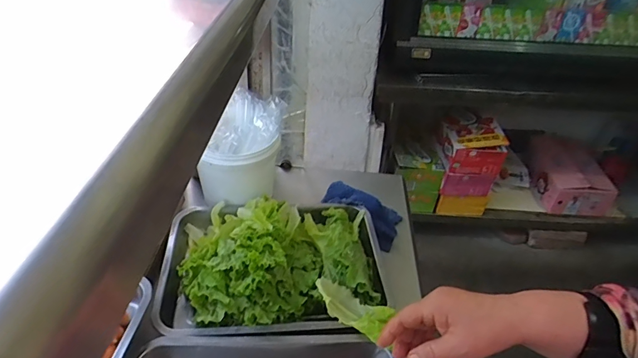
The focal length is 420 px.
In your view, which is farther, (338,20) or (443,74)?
(443,74)

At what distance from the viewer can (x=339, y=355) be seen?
57.6 cm

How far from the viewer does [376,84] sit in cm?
140.0

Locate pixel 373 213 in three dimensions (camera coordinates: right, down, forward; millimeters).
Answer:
(102, 65, 782)

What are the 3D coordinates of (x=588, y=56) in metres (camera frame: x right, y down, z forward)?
(0.973, -0.442, 1.515)

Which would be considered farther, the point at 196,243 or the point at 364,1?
the point at 364,1

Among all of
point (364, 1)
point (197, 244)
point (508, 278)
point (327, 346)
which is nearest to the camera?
point (327, 346)

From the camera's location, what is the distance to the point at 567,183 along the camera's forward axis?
1874 millimetres

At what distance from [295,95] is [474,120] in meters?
1.23

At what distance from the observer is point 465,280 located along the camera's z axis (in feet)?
5.67

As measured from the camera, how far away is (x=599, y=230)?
1.93m

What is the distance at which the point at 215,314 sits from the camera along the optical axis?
592mm

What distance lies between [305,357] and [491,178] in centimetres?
141.0

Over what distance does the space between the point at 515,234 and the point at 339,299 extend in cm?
163.4

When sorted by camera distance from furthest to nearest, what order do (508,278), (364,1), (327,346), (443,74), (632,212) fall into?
1. (632,212)
2. (508,278)
3. (443,74)
4. (364,1)
5. (327,346)

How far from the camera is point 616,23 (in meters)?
1.48

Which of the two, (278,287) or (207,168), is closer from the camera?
(278,287)

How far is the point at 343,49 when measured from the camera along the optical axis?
1252mm

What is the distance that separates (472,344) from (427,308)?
50mm

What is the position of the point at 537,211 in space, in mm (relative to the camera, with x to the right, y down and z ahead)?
(1003, 150, 1925)

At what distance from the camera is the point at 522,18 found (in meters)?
1.47

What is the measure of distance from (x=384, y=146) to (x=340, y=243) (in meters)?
0.97

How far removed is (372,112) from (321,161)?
24.8cm
